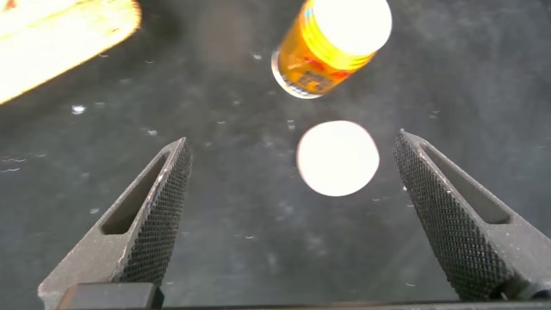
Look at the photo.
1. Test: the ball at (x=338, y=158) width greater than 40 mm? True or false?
true
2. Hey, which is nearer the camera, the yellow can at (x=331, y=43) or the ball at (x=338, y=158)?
yellow can
